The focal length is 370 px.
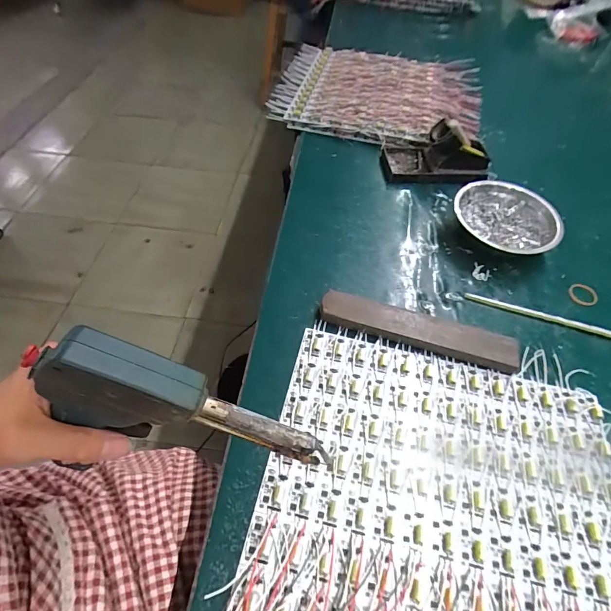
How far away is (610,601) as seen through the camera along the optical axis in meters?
0.267

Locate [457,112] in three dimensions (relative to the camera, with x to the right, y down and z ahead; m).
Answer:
(0.254, -0.323, 0.613)

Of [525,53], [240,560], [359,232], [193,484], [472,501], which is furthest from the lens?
[525,53]

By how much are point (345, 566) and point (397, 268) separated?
0.989 ft

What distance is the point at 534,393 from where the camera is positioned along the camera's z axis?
354mm

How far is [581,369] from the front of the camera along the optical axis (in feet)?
1.209

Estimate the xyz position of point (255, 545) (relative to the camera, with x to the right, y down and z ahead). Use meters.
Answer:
(-0.037, 0.180, 0.276)

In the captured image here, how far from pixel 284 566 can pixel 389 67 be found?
0.753 metres

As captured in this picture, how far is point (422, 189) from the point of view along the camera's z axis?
1.744 feet

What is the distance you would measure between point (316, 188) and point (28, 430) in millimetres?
440

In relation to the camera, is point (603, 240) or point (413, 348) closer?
point (413, 348)

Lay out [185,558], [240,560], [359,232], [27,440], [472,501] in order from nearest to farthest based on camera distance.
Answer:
[27,440], [240,560], [472,501], [185,558], [359,232]

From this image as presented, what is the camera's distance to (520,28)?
89.0 cm

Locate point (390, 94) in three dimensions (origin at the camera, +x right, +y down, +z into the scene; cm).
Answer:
(14.6, -36.2, 63.0)

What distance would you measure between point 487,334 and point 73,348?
35.6 centimetres

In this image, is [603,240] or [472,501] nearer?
[472,501]

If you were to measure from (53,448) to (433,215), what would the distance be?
1.551 feet

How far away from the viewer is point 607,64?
36.31 inches

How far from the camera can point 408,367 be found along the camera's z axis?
0.364m

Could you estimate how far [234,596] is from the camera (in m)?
0.257

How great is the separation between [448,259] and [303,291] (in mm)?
187

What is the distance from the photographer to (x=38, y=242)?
5.168ft

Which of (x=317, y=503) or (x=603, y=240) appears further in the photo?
(x=603, y=240)
